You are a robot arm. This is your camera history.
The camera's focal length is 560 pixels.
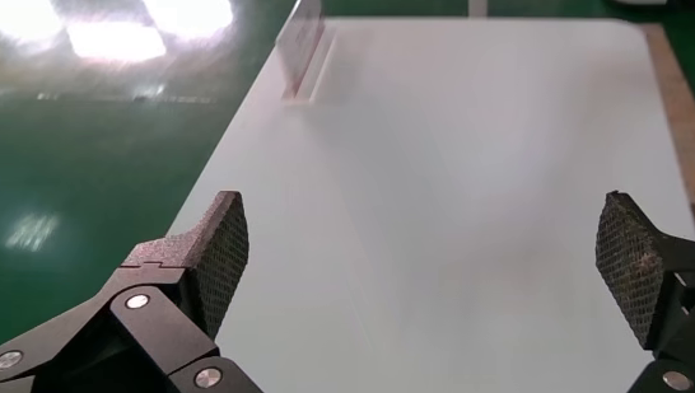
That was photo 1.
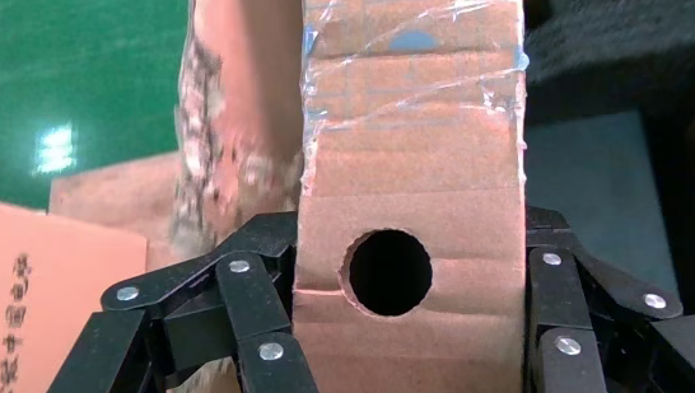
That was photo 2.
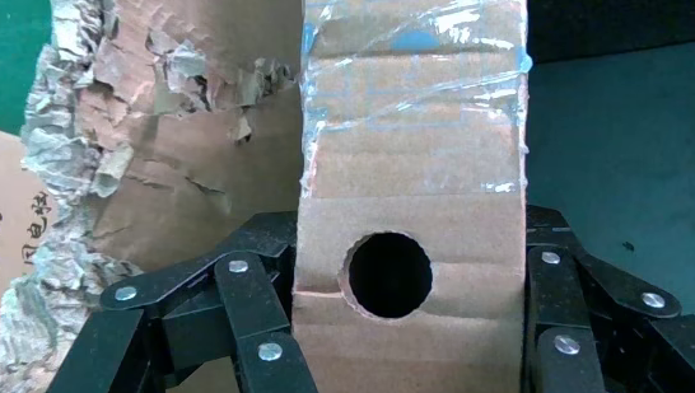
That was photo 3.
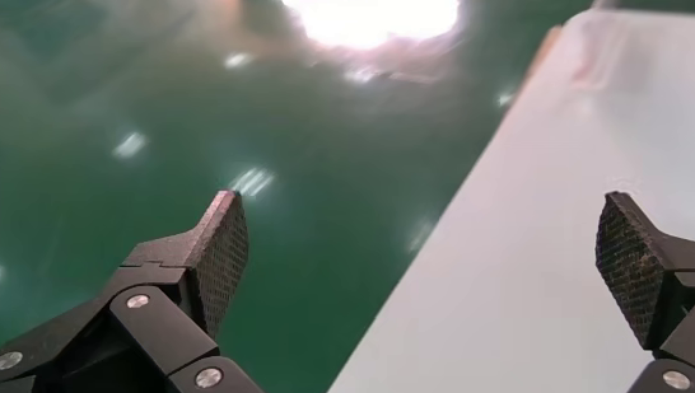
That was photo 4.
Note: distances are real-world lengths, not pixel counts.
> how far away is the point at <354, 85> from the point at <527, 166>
About 1847 mm
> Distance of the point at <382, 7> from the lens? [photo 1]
About 2701 mm
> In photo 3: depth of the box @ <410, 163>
About 121 mm
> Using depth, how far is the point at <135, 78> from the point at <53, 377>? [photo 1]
About 2567 mm
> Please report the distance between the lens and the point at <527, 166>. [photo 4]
About 702 mm
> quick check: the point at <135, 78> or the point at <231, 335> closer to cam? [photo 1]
The point at <231, 335>
